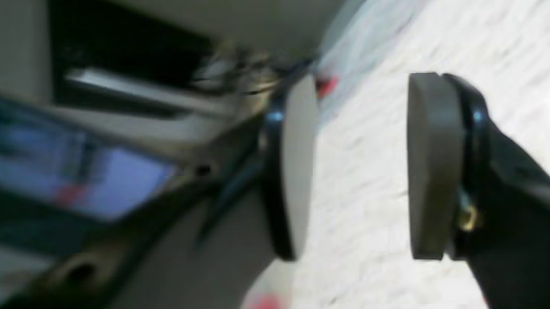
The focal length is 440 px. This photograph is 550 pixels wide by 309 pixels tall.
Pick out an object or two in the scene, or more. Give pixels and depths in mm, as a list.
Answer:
- table cover (364, 291): 434 mm
- screen (51, 163): 1003 mm

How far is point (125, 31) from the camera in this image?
1259 mm

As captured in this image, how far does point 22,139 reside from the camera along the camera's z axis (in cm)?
95.1

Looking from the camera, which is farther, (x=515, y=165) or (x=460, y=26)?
(x=460, y=26)

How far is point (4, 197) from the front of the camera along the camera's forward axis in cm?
113.4

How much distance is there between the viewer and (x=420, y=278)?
0.360 meters

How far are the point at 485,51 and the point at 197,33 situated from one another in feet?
1.960

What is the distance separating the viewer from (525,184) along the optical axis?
0.073m

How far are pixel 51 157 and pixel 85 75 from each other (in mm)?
377

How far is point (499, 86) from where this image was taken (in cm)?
32.9

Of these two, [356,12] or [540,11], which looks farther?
[356,12]

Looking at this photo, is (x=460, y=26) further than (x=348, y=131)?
No

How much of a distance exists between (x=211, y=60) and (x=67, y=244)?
2.024 ft

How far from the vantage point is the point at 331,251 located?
52.8 cm

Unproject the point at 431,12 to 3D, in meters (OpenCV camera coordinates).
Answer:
(0.179, -0.164, 0.471)

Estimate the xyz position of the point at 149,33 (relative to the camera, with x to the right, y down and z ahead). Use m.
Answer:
(-0.325, -0.330, 1.266)

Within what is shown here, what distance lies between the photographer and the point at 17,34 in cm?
207.6
